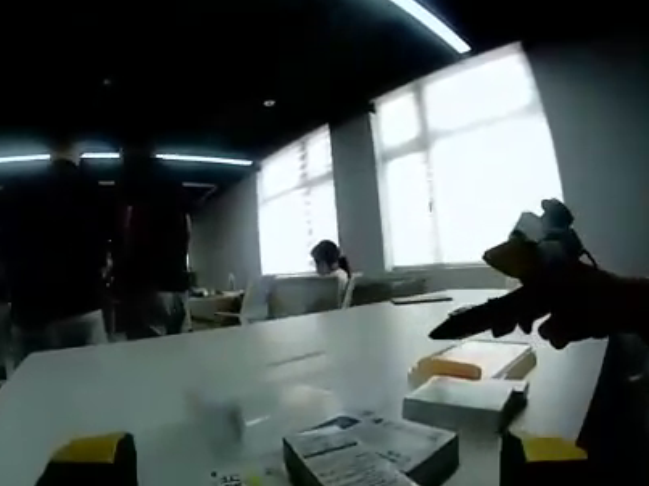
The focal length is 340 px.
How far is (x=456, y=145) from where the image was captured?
2.805 meters

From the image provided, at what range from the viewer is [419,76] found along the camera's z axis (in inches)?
118.86

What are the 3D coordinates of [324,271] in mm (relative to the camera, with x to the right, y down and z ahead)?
(-1, 202, 2426)

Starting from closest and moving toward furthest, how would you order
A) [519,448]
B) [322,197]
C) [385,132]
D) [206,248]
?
1. [519,448]
2. [385,132]
3. [322,197]
4. [206,248]

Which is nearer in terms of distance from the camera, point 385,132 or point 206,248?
point 385,132

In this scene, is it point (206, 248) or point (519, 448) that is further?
point (206, 248)

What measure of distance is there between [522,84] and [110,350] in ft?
10.223

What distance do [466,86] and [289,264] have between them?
3306 millimetres

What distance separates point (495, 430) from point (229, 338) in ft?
2.896

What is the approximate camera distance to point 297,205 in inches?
184.27

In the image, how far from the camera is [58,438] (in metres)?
0.286

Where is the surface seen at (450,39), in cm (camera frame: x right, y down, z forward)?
(95.3, -160.5, 216.0)

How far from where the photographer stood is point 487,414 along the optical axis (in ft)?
0.985

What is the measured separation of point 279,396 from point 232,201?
585.1 cm

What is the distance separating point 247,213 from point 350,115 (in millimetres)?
2632

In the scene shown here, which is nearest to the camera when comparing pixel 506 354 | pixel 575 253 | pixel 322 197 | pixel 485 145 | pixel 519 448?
pixel 519 448

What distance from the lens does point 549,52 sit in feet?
6.421

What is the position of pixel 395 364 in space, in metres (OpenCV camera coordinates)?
(0.136, 0.231, 0.612)

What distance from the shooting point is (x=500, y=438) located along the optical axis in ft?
0.911

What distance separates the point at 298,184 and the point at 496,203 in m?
2.799

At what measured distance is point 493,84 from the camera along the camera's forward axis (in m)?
2.438

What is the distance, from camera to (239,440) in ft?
1.111

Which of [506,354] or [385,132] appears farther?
[385,132]
